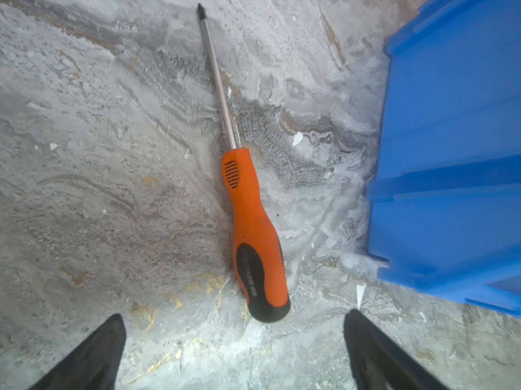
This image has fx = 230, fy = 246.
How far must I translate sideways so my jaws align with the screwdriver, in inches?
Right by 0.5 in
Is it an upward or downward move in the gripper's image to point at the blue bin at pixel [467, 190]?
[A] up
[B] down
[A]
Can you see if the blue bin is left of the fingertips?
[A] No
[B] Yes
[A]
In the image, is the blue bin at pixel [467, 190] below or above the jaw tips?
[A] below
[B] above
[B]
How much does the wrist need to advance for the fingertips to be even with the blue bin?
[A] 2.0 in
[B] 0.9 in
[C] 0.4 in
[A]
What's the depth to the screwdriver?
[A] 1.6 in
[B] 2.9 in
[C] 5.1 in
[C]
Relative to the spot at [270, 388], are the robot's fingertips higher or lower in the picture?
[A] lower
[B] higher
[B]
